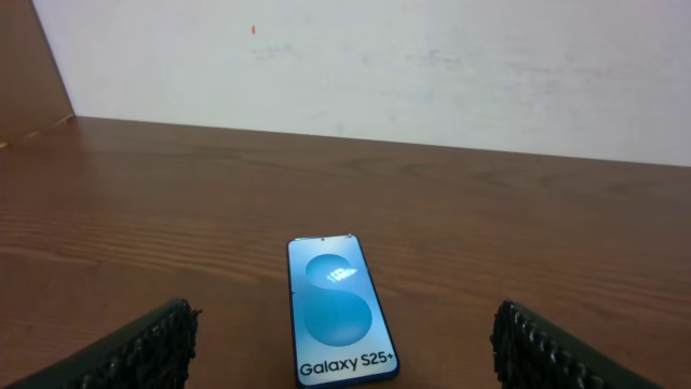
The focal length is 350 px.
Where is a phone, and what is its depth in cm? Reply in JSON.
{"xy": [343, 349], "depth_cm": 26.1}
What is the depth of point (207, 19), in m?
0.543
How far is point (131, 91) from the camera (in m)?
0.612
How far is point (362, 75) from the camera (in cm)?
56.6
